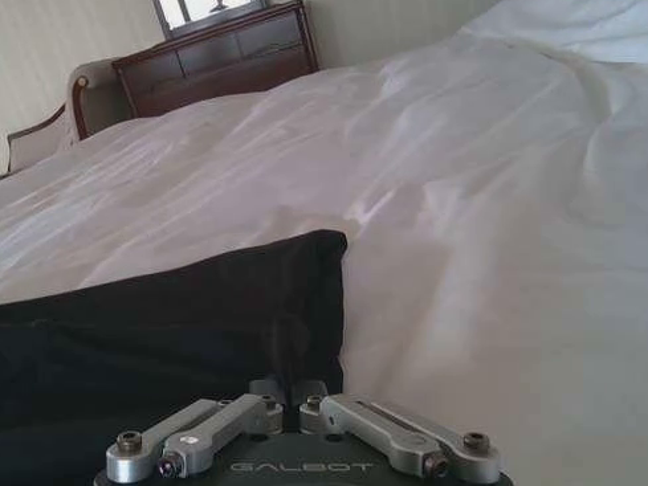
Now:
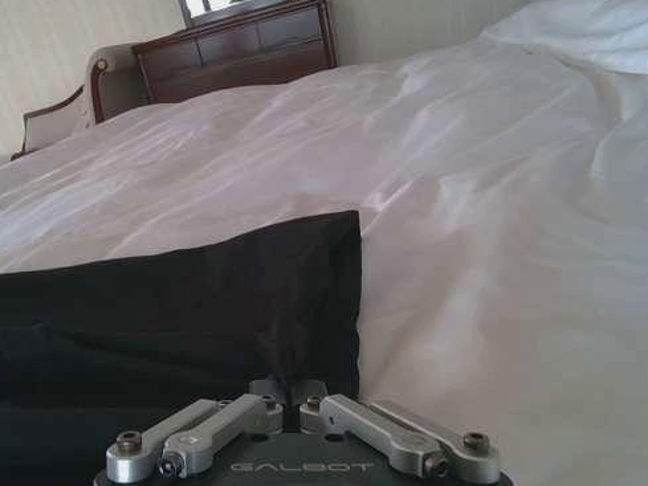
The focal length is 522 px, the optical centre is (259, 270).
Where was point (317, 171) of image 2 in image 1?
[296, 183]
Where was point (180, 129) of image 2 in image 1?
[159, 144]
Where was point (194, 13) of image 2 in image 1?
[173, 25]
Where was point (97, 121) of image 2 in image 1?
[80, 138]
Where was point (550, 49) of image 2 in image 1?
[531, 42]
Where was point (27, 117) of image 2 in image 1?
[11, 138]
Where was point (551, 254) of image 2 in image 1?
[548, 268]
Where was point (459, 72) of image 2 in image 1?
[439, 70]
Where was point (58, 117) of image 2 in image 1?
[42, 136]
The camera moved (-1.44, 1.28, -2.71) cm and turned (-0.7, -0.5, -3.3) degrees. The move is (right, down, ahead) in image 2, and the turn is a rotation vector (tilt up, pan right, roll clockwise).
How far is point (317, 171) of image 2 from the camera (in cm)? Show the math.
In image 1: (296, 183)
Lens distortion: small
Without the rotation = (296, 183) rotated by (0.7, 0.5, 3.3) degrees = (306, 179)
Disparity in x = 306 - 317 = -11 px
Pixels from centre = 306 - 259 = 47 px
Depth = (focal length * move right - pixels from centre * move ahead) / disparity = (522 * (-1.44) - 47 * (-2.71)) / (-11) = (-751.68 - (-127.37)) / (-11) = -624.31 / (-11) = 56.8 cm
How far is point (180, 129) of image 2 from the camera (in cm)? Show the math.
In image 1: (159, 144)
Lens distortion: small
Without the rotation = (159, 144) rotated by (0.7, 0.5, 3.3) degrees = (171, 132)
Disparity in x = 171 - 180 = -9 px, too small to triangulate
Depth ~ 102.9 cm
